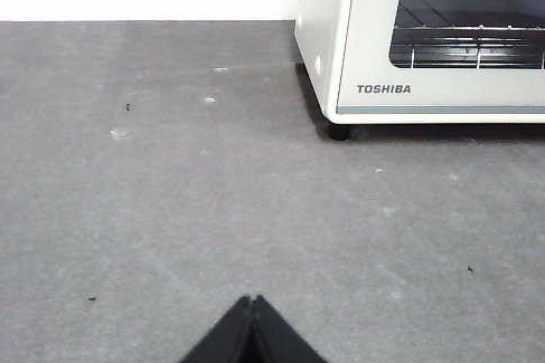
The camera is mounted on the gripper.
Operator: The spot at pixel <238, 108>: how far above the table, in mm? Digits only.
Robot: 0
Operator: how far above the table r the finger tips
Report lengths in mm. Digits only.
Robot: 106
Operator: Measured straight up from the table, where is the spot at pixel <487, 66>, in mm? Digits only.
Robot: 69
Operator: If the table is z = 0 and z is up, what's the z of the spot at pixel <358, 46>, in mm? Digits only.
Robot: 84
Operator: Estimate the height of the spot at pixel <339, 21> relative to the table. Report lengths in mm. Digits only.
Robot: 101
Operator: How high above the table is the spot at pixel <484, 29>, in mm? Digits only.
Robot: 96
